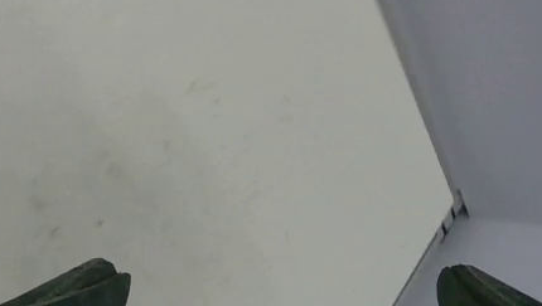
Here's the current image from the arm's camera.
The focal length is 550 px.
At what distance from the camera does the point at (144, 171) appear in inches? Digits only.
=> 15.3
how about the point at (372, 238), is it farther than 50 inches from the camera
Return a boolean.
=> false
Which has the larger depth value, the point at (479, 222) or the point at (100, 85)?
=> point at (479, 222)
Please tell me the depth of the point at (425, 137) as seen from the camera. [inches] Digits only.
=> 25.3
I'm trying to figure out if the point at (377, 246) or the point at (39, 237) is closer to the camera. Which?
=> point at (39, 237)
